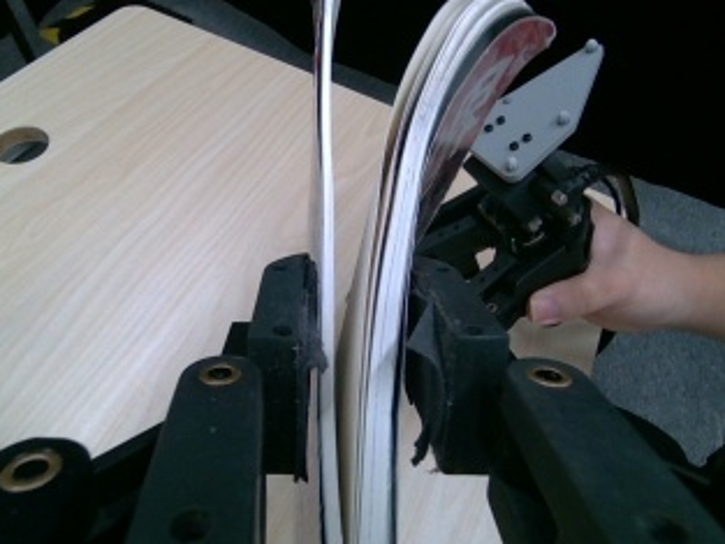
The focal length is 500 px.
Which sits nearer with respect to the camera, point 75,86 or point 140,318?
point 140,318

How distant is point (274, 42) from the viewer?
1500 millimetres

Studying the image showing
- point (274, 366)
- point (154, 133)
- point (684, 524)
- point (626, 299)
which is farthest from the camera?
point (154, 133)

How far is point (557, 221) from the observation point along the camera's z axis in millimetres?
263

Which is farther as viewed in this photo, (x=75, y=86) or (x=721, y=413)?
(x=721, y=413)

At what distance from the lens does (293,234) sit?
16.47 inches

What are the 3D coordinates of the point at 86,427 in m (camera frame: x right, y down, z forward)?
(-0.177, 0.100, 0.306)

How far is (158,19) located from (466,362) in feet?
2.07

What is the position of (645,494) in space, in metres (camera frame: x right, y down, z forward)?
(0.028, 0.022, 0.053)

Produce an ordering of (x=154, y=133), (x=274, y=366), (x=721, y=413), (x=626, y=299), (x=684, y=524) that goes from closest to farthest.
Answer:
1. (x=684, y=524)
2. (x=274, y=366)
3. (x=626, y=299)
4. (x=154, y=133)
5. (x=721, y=413)

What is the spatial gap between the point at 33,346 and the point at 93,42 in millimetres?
369

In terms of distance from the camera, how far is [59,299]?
13.81 inches

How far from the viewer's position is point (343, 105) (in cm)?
52.0

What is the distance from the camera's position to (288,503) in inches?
11.87

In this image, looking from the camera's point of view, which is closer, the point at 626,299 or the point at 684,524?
the point at 684,524

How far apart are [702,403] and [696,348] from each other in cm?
13.5

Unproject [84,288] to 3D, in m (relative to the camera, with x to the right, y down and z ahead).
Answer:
(-0.209, 0.012, 0.360)

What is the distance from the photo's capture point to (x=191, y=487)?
51 millimetres

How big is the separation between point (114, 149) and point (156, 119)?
0.177 ft

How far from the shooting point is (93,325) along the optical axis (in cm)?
34.5

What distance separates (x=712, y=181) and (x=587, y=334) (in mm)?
996

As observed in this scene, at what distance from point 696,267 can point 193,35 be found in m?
0.53

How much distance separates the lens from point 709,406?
113.9cm
